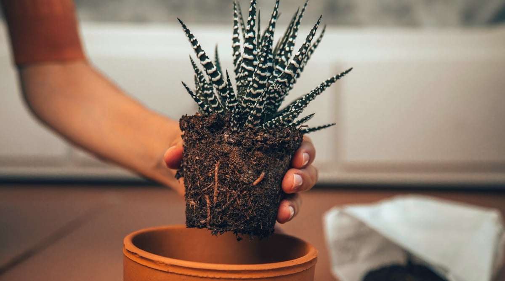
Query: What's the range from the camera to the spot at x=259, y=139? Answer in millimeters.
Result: I'd say 435 mm.
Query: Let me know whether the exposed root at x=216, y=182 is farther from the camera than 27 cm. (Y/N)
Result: Y
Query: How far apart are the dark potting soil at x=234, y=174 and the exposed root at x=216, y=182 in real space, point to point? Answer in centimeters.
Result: Best guess: 1.3 cm.
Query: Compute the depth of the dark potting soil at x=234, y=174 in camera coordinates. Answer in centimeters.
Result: I'd say 43.7 cm.
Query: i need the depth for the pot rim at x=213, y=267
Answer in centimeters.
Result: About 39.1 cm.
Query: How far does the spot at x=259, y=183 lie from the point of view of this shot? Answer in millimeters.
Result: The spot at x=259, y=183 sits about 438 mm away.
